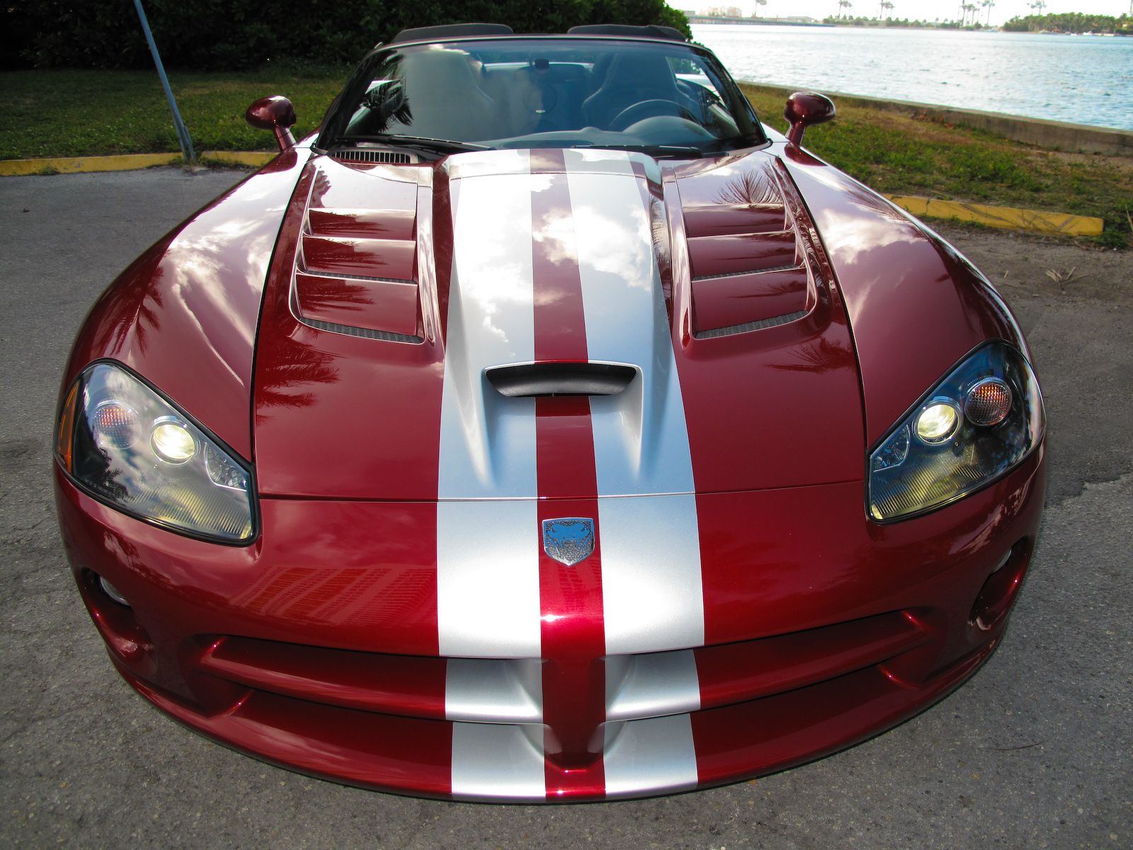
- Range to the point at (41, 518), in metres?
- Relative to the camera, the point at (41, 518) sits at a depth of 3.169 m.
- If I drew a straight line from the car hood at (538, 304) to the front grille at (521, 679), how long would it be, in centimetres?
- Between the car hood at (538, 304) and the front grille at (521, 679), the distance is 81.0 cm.
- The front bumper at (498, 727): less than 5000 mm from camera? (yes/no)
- yes
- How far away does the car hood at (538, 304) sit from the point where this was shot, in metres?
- The estimated depth of the car hood at (538, 304) from the camera is 2.458 m.
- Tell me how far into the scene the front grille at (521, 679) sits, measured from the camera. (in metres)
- From the lens, the front grille at (521, 679) is about 2.014 m away.
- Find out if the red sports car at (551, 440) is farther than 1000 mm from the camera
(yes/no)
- yes
